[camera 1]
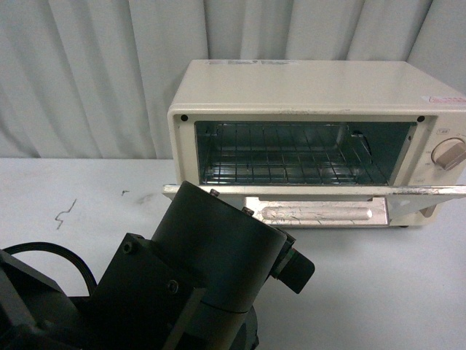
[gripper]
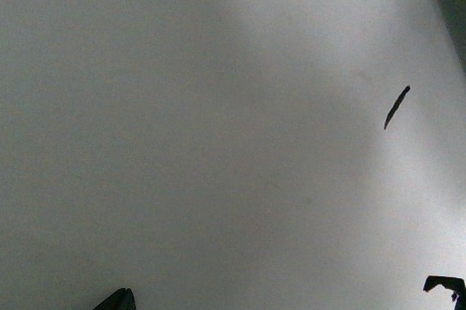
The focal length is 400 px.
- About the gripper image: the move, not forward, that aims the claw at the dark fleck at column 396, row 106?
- 5.3 centimetres to the right and 2.3 centimetres up.
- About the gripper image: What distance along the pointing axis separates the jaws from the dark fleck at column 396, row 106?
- The dark fleck at column 396, row 106 is 8.7 centimetres ahead.
